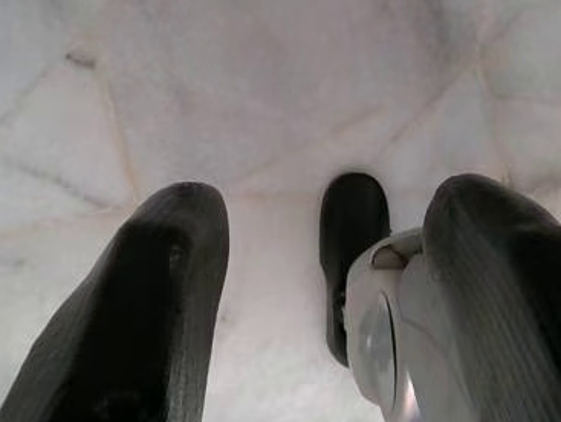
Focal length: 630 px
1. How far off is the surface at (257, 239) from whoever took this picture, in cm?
65
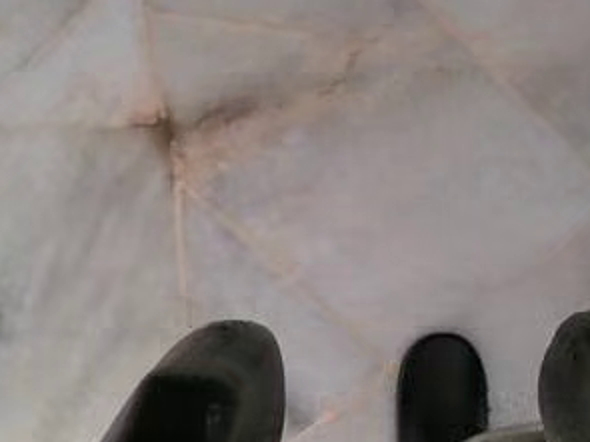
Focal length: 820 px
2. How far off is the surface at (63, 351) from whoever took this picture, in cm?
68
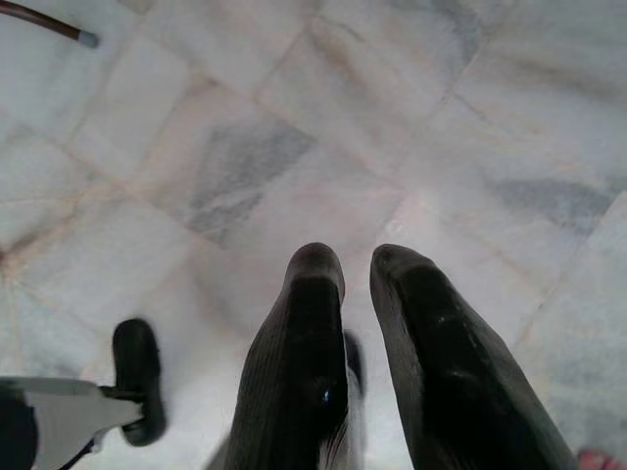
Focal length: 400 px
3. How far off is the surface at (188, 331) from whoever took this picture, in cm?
66
